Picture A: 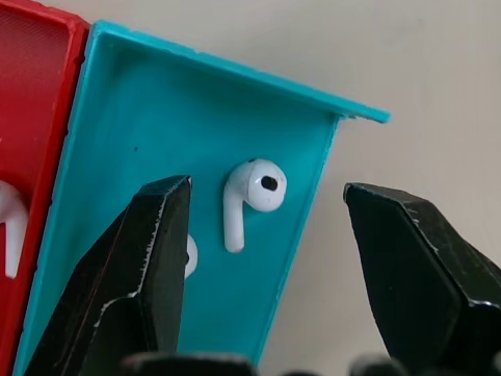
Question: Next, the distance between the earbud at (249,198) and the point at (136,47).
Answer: 5.2 cm

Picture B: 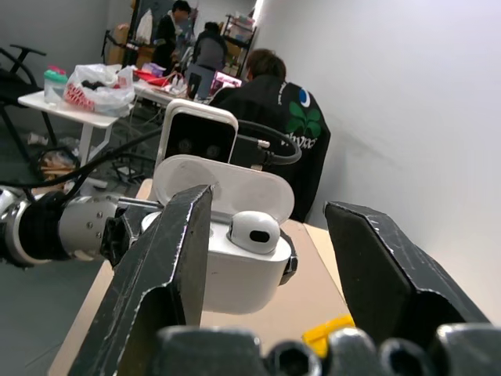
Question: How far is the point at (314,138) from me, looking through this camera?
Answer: 131.9 cm

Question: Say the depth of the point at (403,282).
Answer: 6.2 cm

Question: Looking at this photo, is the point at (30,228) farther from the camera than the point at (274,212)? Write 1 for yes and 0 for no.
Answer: 1

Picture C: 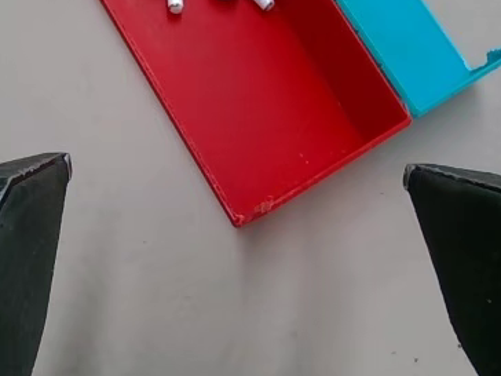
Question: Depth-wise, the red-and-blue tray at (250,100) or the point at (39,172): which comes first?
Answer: the point at (39,172)

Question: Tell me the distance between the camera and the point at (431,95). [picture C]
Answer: 25.3 cm

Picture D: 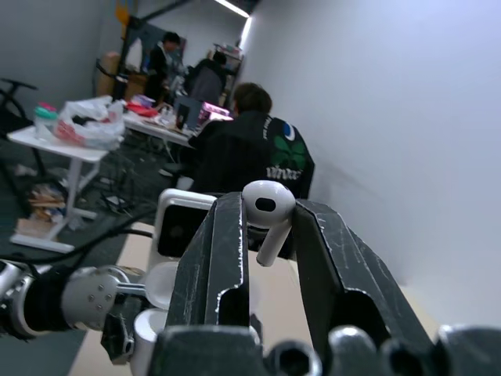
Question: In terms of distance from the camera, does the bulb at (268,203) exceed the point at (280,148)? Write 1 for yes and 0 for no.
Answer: 0

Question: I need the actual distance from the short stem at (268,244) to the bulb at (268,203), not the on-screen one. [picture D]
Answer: 2.2 cm

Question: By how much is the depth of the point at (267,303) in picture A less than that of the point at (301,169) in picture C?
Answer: 8.9 cm

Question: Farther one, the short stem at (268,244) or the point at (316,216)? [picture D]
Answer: the short stem at (268,244)

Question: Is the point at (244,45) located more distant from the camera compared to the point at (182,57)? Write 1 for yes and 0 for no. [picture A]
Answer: 1

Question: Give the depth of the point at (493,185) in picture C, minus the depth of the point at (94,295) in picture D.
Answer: -19.1 cm

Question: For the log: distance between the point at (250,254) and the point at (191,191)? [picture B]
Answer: 5.4 cm

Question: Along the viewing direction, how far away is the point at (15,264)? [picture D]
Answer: 30.3 cm

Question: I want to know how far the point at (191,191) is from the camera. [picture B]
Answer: 9.1 cm

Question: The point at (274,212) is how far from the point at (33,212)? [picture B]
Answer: 22.6 cm

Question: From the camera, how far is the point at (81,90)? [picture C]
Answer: 20.4 cm

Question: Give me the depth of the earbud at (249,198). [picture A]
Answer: 12.1 cm

